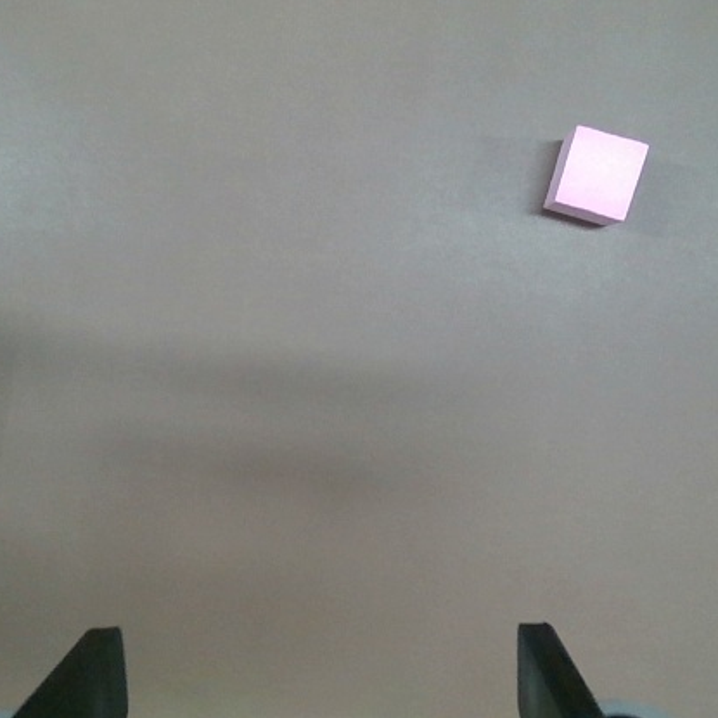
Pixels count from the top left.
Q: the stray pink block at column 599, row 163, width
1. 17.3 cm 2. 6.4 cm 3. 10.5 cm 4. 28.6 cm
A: 2
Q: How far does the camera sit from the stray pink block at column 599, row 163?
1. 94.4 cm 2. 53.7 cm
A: 2
